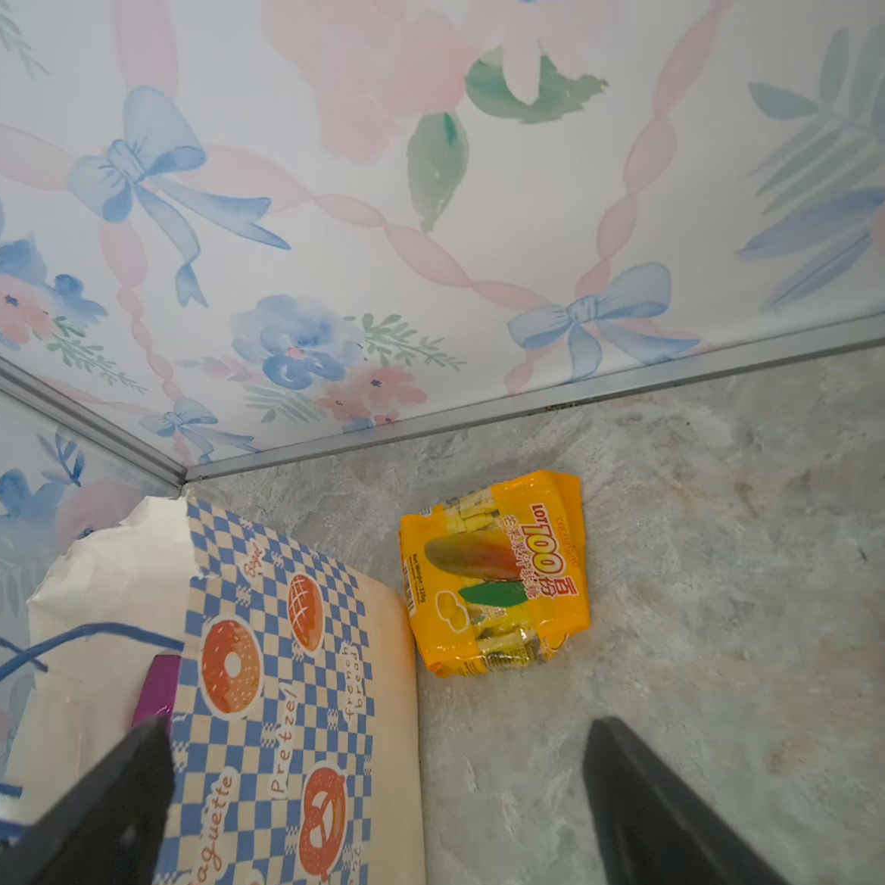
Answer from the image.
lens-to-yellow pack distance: 44.8 centimetres.
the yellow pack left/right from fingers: Right: 9.3 centimetres.
